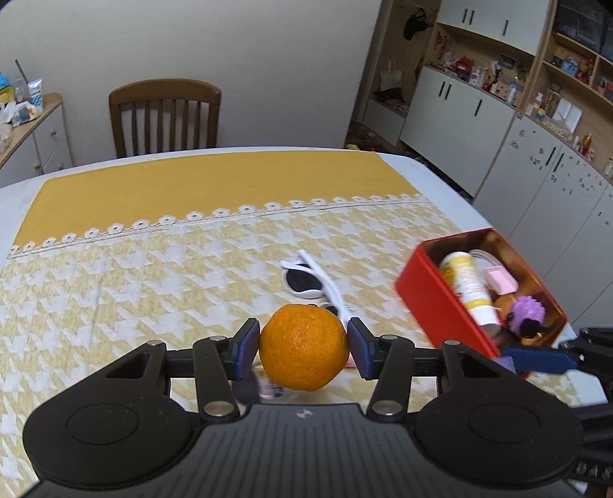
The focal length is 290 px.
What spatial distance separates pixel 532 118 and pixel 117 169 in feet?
7.215

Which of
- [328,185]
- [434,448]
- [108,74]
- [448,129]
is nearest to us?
[434,448]

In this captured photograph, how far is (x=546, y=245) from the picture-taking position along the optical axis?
1384mm

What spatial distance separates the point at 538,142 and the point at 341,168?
1768 mm

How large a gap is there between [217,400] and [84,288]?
268 mm

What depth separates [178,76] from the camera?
835mm

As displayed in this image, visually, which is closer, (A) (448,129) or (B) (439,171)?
(A) (448,129)

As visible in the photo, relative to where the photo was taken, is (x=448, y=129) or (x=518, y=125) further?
(x=448, y=129)

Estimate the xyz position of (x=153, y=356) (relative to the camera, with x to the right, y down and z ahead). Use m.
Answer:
(-0.051, 0.034, 0.083)

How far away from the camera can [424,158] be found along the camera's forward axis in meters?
2.372

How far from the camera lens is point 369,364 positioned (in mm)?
99

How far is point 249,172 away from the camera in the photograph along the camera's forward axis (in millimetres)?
434

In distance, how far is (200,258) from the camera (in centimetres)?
29.5

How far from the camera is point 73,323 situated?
0.204 meters

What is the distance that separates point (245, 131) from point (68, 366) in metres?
1.136

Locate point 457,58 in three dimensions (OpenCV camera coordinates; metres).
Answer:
(1.407, -1.799, 1.873)

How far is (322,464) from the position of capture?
4.4 cm
